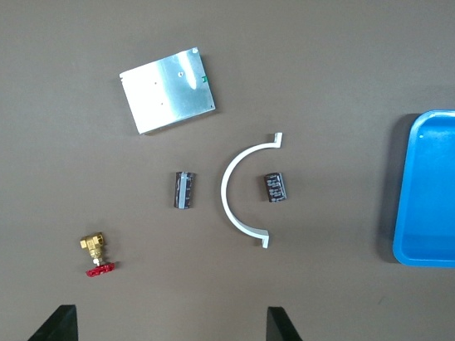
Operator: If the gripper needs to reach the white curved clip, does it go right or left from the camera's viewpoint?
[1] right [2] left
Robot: [1]
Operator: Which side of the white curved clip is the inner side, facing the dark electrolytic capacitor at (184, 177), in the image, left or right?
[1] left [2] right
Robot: [1]
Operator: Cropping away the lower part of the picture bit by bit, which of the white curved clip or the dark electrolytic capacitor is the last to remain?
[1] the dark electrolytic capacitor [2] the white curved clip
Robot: [1]
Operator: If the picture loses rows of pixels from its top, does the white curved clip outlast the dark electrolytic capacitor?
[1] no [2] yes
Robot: [2]
